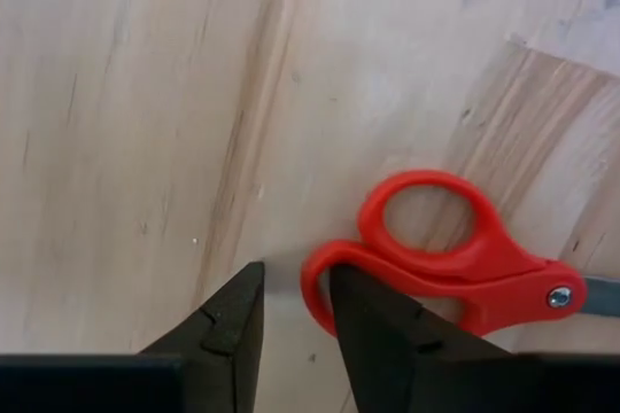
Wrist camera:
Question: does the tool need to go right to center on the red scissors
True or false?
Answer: true

